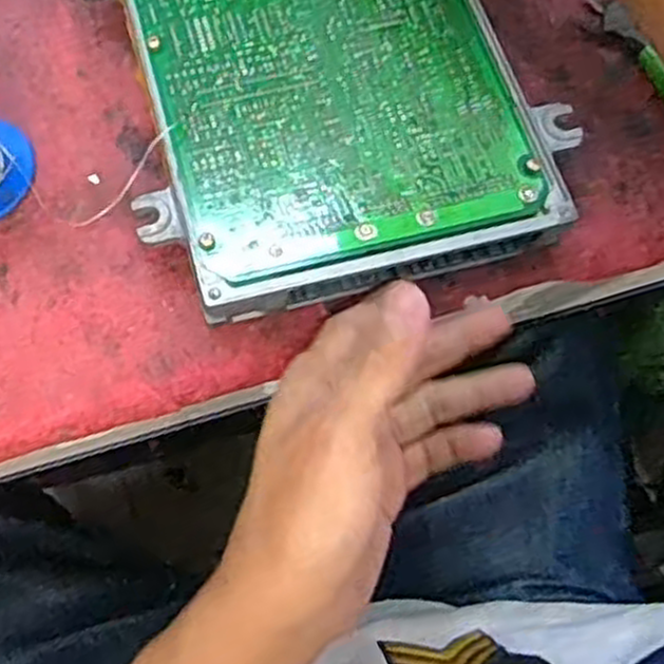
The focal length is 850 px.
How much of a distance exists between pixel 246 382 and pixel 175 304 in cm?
4.6

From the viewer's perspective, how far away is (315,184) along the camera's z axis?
1.191ft

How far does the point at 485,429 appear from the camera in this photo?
35.1 cm

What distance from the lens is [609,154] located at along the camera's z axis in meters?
0.418

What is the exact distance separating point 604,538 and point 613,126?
30.7 centimetres

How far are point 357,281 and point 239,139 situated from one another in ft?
0.265

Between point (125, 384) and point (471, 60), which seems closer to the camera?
point (125, 384)

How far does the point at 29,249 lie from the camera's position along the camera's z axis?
36.6 cm

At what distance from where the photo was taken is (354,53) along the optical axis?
0.390 metres

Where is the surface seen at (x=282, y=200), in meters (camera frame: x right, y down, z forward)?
(-0.022, -0.056, 0.359)

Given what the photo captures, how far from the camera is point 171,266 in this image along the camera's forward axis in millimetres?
372

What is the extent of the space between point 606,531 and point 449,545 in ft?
0.356

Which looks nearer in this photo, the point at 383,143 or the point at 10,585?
the point at 383,143

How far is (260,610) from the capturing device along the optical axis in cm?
28.0

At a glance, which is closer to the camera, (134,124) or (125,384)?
(125,384)

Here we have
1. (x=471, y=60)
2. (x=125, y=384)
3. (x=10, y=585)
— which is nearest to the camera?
(x=125, y=384)

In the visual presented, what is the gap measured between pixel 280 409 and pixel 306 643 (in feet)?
0.265

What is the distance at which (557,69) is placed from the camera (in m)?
0.438

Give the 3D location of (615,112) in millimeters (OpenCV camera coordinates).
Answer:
(136, -107, 425)

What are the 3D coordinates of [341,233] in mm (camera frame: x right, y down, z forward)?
(3, -41, 356)

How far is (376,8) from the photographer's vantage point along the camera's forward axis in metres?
0.401

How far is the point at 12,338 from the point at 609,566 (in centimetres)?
43.3

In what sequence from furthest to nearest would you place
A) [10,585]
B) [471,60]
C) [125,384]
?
[10,585]
[471,60]
[125,384]
